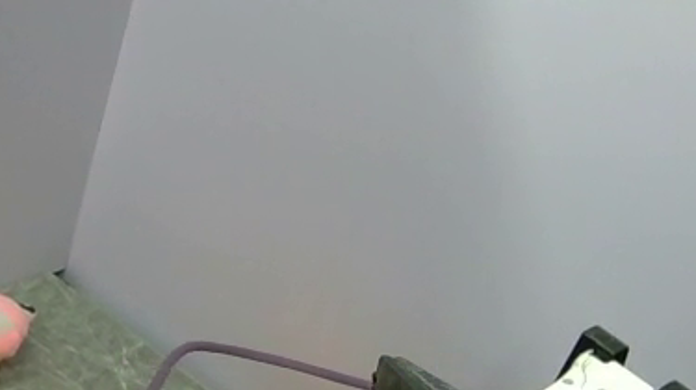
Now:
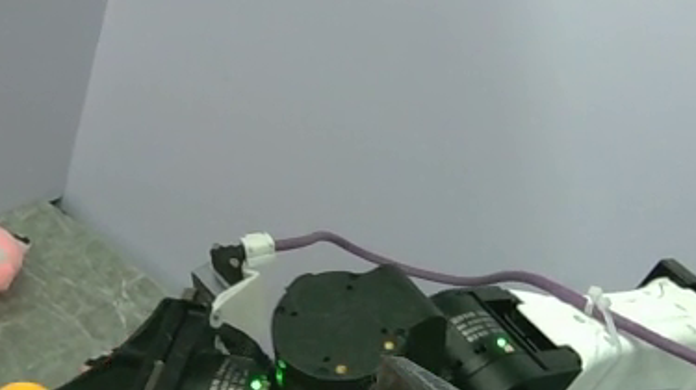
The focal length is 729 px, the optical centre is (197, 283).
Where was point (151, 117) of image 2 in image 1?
[151, 194]
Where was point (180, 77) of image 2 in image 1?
[179, 156]
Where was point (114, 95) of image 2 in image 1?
[116, 173]
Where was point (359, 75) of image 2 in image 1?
[345, 155]
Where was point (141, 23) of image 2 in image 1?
[143, 107]
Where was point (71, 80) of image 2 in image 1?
[76, 159]
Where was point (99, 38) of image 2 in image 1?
[103, 120]
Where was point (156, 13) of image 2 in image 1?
[157, 99]
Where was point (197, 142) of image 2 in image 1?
[195, 216]
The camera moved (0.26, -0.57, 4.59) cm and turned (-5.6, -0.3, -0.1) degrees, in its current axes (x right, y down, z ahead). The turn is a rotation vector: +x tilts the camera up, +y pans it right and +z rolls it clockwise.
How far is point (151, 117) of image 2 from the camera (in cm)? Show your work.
Same point in image 1: (151, 194)
Lens distortion: small
With the camera's turn undone = (151, 194) rotated by (5.6, 0.3, 0.1) degrees = (154, 121)
Shift in y = 121 - 117 = 4 px, too small to triangulate
Estimated depth ≈ 104.0 cm
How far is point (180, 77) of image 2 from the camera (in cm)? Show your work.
Same point in image 1: (179, 156)
Lens distortion: small
With the camera's turn undone = (179, 156) rotated by (5.6, 0.3, 0.1) degrees = (183, 81)
Shift in y = 81 - 77 = 4 px, too small to triangulate
Estimated depth ≈ 98.5 cm
